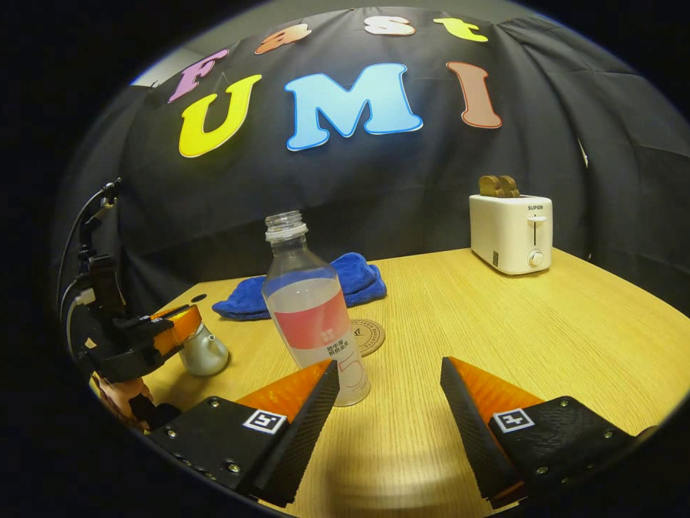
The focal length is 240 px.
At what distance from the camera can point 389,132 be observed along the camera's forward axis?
48.6cm

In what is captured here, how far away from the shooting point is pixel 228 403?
0.074m

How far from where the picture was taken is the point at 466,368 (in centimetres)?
10.6

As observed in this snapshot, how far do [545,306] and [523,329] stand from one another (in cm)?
7.2

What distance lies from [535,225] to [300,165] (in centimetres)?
55.0

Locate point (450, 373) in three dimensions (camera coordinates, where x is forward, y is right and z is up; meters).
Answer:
(0.107, 0.057, -0.076)

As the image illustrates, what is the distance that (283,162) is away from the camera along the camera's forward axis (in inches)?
21.76

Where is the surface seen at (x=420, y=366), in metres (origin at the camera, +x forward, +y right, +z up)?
(0.209, 0.075, -0.129)

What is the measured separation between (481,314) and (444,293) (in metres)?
0.090

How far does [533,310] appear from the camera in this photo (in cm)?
22.9

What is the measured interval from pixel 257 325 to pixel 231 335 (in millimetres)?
55

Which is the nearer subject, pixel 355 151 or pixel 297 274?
pixel 297 274

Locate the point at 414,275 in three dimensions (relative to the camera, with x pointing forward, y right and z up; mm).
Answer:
(461, 143, -38)

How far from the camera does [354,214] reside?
57.3cm

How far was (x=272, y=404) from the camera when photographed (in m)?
0.086

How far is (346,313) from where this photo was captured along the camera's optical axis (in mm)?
165

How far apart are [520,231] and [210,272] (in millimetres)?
880

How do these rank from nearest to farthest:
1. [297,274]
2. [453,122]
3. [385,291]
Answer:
[297,274]
[385,291]
[453,122]

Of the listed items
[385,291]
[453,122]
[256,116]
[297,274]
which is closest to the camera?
[297,274]

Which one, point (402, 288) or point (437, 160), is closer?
point (402, 288)

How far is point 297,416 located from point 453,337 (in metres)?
0.225

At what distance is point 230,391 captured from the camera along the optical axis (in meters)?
0.215
